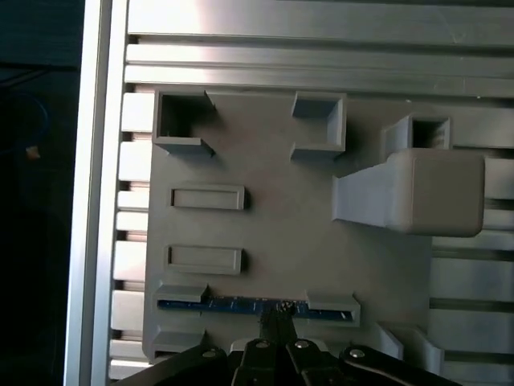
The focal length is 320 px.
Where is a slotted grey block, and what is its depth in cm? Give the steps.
Location: (193, 259)
Endpoints: (167, 258), (241, 261)
Apparent size = sqrt((241 - 167)^2 + (261 - 258)^2) = 74 px
True size ≈ 5.5 cm
Depth = focal length * true size / apparent size = 320 * 5.5 / 74 = 23.8 cm
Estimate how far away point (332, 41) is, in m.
0.250
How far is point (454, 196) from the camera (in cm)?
10.2
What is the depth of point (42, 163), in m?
1.096
